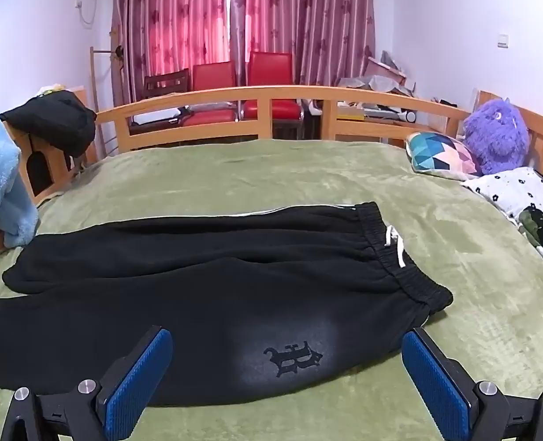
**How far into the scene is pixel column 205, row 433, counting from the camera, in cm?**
~22.3cm.

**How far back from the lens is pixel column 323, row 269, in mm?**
~419mm.

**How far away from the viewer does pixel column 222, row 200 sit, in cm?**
~70.9cm.

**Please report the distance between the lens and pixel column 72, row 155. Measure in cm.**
~81.2cm.

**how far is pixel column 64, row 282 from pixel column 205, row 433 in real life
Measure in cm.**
~40.6cm.

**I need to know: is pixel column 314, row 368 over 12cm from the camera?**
Yes.

